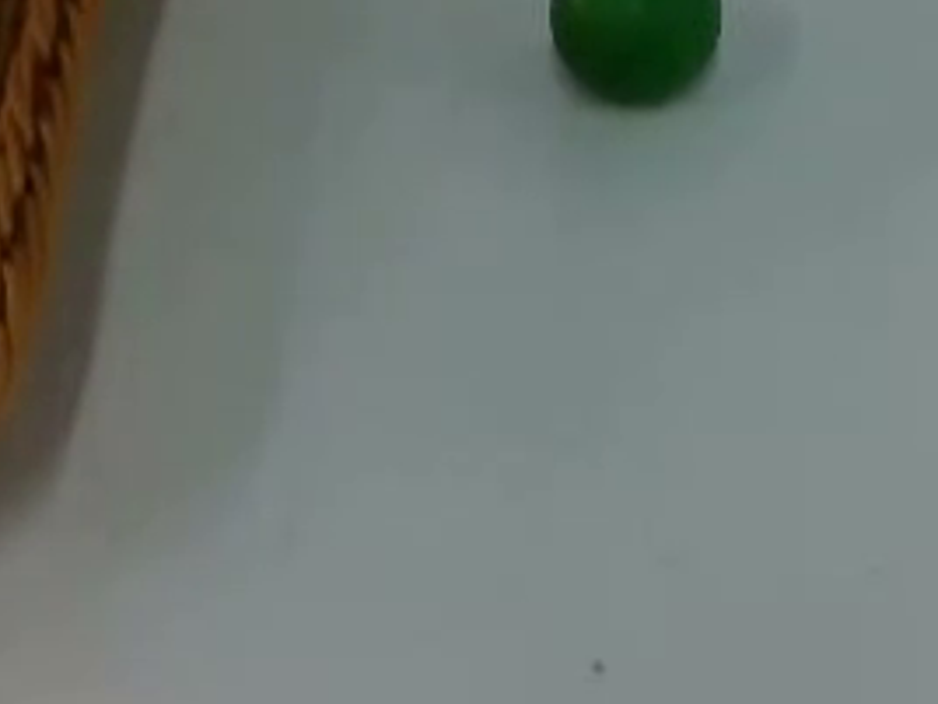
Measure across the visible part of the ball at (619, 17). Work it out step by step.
Real size ≈ 4.2 cm
Edges: (551, 17), (719, 17)
Size in pixels = 719 − 551 = 168 px
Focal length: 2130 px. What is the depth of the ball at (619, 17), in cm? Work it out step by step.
Distance = focal length × real size / size in pixels = 2130 × 4.2 / 168 = 53.2 cm
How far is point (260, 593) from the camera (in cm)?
45.9
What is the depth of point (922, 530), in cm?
46.3
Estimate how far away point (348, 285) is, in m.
0.515
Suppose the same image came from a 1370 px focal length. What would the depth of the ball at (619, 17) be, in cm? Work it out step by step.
Distance = focal length × real size / size in pixels = 1370 × 4.2 / 168 = 34.2 cm
